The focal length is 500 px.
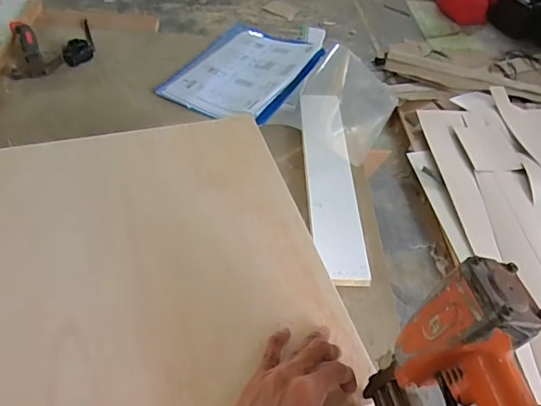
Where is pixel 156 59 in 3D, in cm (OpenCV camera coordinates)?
(-24.8, -31.3, 108.1)

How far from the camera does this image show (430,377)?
0.395 metres

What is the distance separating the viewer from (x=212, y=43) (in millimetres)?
1155

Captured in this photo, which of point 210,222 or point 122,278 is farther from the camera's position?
point 210,222

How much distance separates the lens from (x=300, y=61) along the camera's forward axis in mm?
1062

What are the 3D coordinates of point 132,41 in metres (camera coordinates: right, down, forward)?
(-0.309, -0.362, 1.111)

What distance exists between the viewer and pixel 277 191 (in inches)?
24.70

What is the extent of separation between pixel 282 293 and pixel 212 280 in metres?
0.077

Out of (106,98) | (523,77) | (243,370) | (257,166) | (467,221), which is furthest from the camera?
(523,77)

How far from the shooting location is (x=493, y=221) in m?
1.798

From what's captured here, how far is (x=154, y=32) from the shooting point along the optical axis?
3.751 ft

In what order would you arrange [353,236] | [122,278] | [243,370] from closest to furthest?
1. [243,370]
2. [122,278]
3. [353,236]

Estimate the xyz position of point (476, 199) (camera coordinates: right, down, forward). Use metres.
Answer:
(0.773, -0.015, 1.858)

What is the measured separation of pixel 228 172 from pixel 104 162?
15.9 centimetres

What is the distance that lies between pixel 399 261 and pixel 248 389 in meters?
1.386

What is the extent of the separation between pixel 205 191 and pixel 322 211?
261mm

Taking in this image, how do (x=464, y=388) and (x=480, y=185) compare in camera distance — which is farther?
(x=480, y=185)

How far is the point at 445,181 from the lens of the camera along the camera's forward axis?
1.916m

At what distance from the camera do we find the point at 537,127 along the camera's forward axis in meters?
2.098

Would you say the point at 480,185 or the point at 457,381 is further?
the point at 480,185

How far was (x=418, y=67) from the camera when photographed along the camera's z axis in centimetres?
257.5

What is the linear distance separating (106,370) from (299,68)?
0.759 meters

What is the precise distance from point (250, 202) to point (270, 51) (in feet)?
2.010
